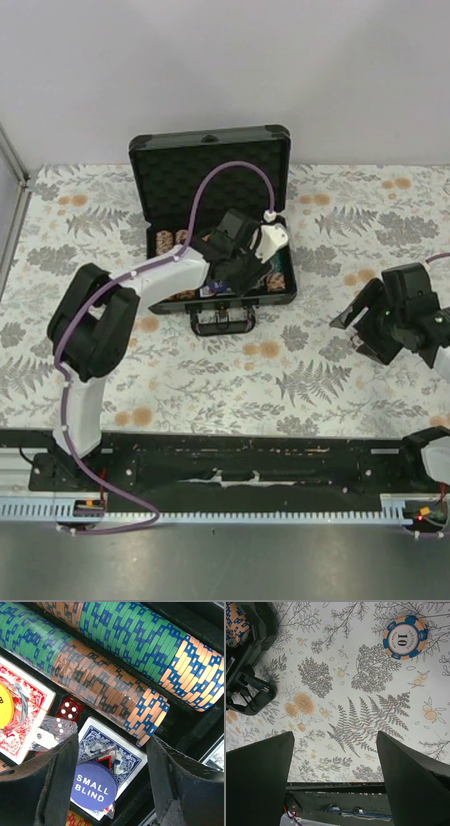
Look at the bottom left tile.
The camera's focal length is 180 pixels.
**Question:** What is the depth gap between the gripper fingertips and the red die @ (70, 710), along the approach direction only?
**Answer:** about 2.8 centimetres

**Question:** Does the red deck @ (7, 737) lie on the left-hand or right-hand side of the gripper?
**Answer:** left

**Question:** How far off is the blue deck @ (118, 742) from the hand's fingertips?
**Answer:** about 1.4 centimetres

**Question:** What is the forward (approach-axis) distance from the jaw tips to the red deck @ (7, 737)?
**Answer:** about 2.1 centimetres

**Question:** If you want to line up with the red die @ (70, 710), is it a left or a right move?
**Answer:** left

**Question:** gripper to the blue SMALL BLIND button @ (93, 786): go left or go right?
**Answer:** left

